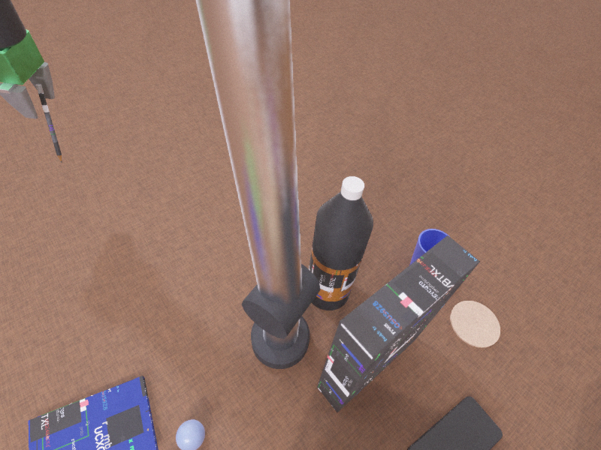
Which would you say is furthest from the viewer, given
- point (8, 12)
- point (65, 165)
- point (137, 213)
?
point (65, 165)

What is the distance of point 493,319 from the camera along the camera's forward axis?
0.737 meters

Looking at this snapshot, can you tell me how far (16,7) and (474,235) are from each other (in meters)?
1.762

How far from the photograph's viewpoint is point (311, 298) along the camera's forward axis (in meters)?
0.543

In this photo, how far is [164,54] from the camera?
1.259 m

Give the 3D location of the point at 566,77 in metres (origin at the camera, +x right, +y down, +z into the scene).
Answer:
(0.925, -0.514, 1.311)

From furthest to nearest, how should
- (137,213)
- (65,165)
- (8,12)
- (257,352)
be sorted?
(65,165) > (137,213) > (257,352) > (8,12)

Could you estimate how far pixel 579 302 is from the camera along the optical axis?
77.5 cm

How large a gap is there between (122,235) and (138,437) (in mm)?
409

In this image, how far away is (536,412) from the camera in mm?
642

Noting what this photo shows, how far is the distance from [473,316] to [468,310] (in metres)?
0.014

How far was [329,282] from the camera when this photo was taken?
2.118ft

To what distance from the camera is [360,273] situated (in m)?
0.788

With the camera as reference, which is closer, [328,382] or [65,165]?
[328,382]

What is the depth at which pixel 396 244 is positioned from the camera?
83.9 cm

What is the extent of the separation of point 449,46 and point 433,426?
1.308m

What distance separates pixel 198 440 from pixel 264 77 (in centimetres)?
53.4

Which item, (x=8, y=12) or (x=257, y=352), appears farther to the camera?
(x=257, y=352)

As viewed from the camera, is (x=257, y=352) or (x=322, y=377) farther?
(x=257, y=352)

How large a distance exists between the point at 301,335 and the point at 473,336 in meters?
0.331

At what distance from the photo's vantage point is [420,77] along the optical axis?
125.9 cm

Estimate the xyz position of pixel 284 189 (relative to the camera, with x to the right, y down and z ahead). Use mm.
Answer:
(-15, -33, 350)

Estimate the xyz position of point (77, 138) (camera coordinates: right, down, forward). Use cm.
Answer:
(-58.8, -22.8, 98.9)
